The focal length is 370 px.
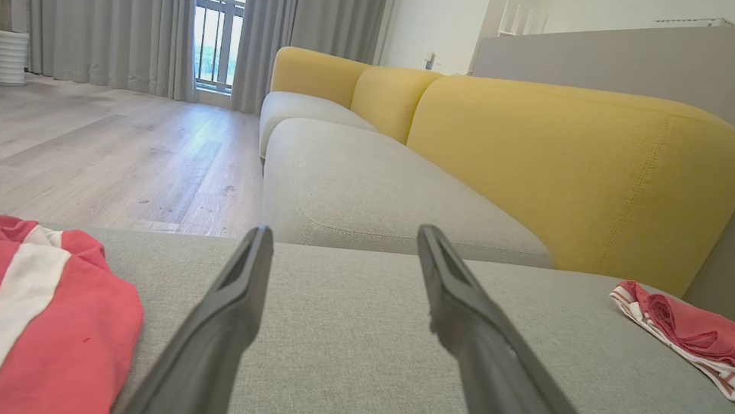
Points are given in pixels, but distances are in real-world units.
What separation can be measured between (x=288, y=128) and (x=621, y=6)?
136.1 centimetres

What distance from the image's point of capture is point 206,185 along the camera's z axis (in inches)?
60.59

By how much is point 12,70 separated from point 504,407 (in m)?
3.449

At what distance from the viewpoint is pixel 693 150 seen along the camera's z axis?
0.708 m

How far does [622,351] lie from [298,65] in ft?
8.927

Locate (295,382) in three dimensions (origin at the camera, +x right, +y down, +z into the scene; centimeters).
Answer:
(-4.7, 11.5, 24.0)

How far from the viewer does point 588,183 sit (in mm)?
796

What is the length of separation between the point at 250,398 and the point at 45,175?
1.538 metres

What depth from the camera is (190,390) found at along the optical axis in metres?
0.059

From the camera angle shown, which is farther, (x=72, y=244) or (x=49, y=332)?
(x=72, y=244)

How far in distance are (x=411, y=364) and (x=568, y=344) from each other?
0.179m

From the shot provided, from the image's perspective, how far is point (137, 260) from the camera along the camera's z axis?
33.1 cm

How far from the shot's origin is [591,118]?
833 millimetres

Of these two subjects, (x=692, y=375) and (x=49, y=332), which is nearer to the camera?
(x=49, y=332)

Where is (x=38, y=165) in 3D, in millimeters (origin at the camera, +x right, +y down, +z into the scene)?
(-1263, -162, 1315)

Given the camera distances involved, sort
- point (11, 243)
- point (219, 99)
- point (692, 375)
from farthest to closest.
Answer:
1. point (219, 99)
2. point (692, 375)
3. point (11, 243)

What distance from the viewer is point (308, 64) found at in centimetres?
270.6

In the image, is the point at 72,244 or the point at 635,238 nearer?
the point at 72,244

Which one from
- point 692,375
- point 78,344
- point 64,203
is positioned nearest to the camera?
point 78,344

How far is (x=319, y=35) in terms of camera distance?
3.442 metres

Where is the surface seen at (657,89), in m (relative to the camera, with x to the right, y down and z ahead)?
(0.779, -0.317, 1.025)

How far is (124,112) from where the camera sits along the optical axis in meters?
2.404

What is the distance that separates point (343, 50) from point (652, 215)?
329.0 cm
